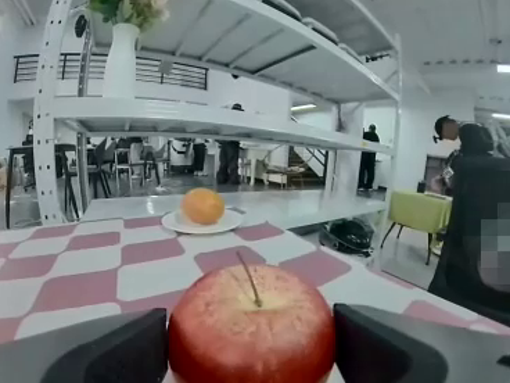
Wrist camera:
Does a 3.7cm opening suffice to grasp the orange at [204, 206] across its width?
no

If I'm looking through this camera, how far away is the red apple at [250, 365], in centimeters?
5.9cm

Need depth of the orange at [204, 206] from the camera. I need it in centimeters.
36.1cm

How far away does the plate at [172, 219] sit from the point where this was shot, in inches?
14.9in

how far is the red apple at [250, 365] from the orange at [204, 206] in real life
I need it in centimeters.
32.2cm

